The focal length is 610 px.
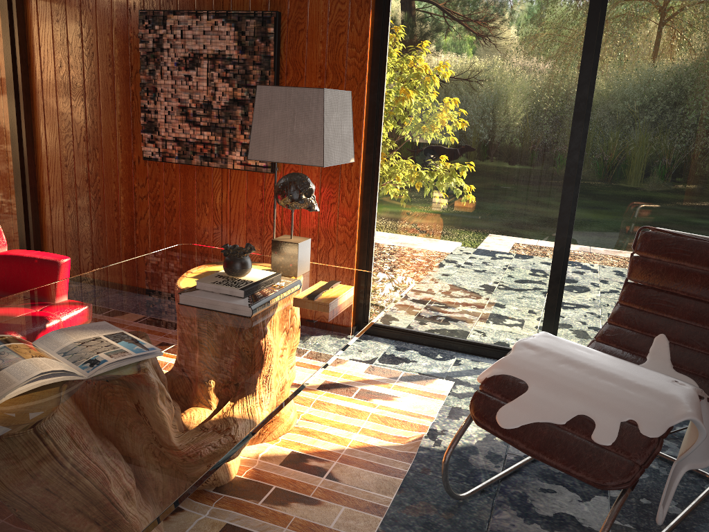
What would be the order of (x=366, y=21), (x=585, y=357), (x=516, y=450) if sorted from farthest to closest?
1. (x=366, y=21)
2. (x=516, y=450)
3. (x=585, y=357)

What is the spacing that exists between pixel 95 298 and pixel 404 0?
7.13 feet

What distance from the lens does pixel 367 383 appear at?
301 cm

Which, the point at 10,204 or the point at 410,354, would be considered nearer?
the point at 410,354

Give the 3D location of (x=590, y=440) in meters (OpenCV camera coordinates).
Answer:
(0.68, 0.51, 1.78)

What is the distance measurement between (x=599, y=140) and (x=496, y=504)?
6.08 ft

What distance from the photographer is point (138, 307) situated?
2004 millimetres

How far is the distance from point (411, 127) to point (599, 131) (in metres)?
0.95

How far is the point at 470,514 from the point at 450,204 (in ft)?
5.63

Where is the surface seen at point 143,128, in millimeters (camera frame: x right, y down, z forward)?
(-1291, -841, 3759)

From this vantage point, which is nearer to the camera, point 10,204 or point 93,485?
point 93,485

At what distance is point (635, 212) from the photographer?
3.05m

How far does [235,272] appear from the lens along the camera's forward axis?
7.03ft

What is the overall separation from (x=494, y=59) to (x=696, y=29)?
90 cm

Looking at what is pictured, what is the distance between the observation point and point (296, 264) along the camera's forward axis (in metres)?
2.45

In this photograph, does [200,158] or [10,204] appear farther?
[10,204]

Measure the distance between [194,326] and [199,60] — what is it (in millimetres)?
2171

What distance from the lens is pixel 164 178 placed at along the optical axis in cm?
385

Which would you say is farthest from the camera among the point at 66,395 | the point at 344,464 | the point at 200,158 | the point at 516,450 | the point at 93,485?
the point at 200,158

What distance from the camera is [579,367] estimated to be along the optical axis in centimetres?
200

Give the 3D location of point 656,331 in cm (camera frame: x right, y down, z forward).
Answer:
(123, 27, 250)

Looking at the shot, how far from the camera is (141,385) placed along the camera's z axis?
58.1 inches

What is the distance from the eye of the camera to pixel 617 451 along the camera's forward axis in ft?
5.66
